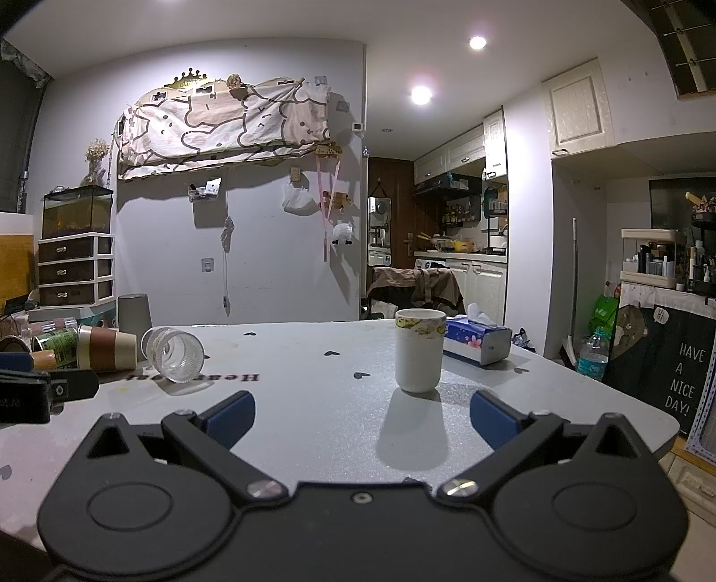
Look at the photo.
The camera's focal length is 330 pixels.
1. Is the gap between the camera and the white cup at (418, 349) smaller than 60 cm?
yes
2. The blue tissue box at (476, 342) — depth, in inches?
Depth: 19.9 in.
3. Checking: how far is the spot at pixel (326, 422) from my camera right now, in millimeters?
Approximately 344 mm.
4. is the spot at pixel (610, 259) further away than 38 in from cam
yes
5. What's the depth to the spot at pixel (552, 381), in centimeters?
It's roughly 43.5 cm from the lens.
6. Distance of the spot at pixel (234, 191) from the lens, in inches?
That's 49.5 in.
